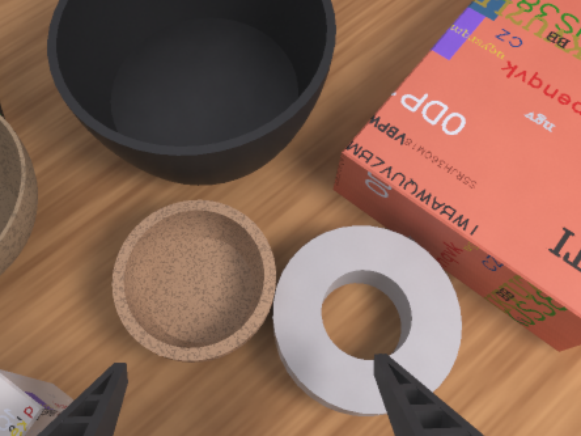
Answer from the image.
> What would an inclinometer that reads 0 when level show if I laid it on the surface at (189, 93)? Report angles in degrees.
0 deg
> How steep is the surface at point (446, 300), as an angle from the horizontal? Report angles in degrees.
0 deg
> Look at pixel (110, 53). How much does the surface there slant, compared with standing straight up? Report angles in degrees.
17 deg
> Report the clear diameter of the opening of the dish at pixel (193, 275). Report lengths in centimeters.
5.1 cm
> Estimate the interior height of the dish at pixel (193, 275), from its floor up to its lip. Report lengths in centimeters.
1.8 cm
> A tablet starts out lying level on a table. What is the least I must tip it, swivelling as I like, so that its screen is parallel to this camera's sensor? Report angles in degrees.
21 deg
